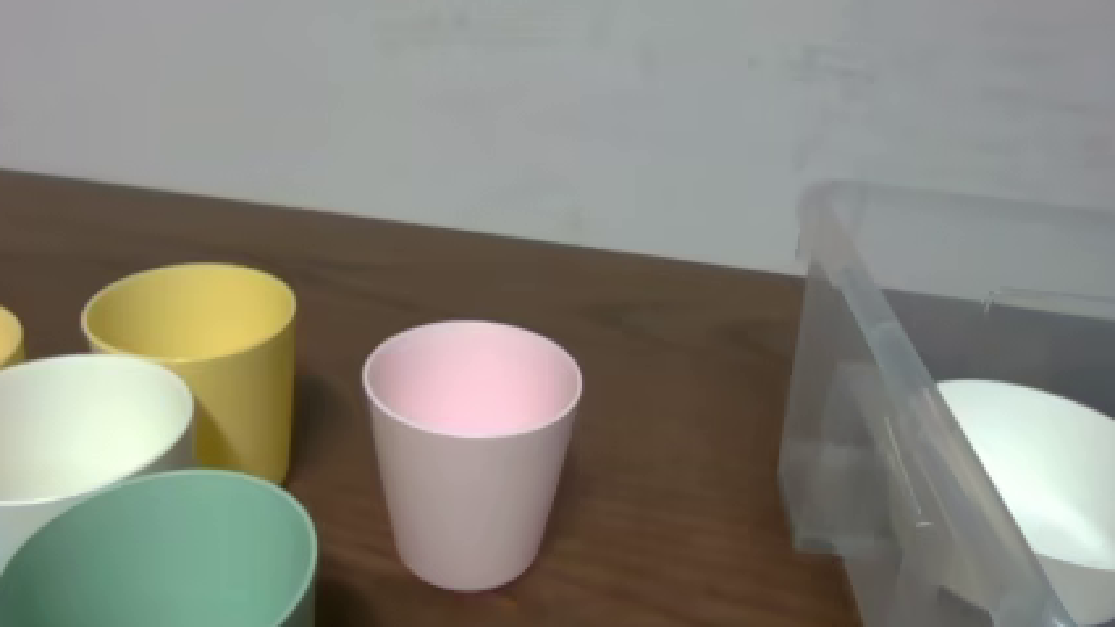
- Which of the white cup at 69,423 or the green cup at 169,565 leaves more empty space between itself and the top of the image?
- The green cup.
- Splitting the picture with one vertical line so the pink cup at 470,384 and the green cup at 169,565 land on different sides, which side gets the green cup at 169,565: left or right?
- Left.
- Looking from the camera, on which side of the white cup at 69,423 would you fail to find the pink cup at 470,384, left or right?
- Left.
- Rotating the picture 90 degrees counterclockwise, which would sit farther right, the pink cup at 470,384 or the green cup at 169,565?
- The green cup.
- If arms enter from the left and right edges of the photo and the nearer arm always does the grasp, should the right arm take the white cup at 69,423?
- No.
